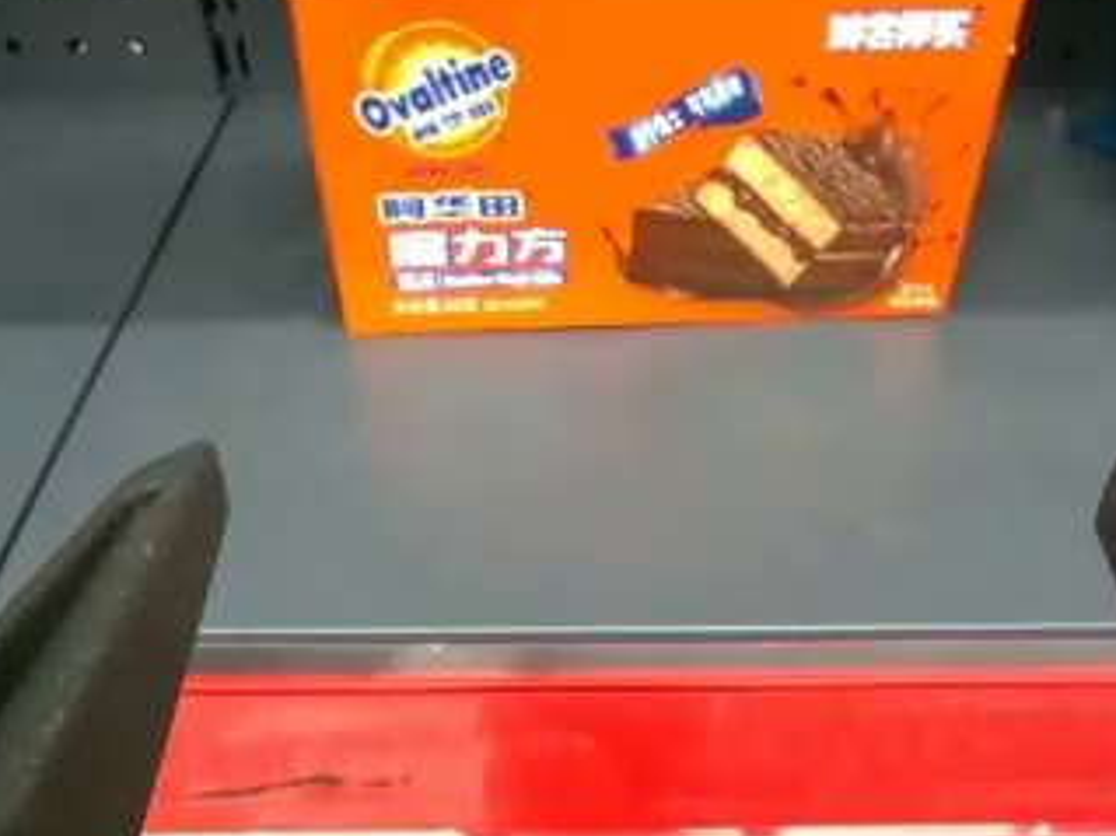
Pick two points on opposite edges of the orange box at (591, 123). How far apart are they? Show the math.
Real size ≈ 17.4 cm
Endpoints: (308, 130), (990, 115)
Size in the image = sqrt((990 - 308)^2 + (130 - 115)^2) = 682 px
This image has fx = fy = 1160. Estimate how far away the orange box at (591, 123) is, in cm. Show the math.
Distance = focal length * real size / size in the image = 1160 * 17.4 / 682 = 29.6 cm
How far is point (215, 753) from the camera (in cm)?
24.8
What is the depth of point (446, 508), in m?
0.280
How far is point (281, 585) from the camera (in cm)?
26.1
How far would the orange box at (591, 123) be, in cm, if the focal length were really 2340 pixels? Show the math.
Distance = focal length * real size / size in the image = 2340 * 17.4 / 682 = 59.7 cm
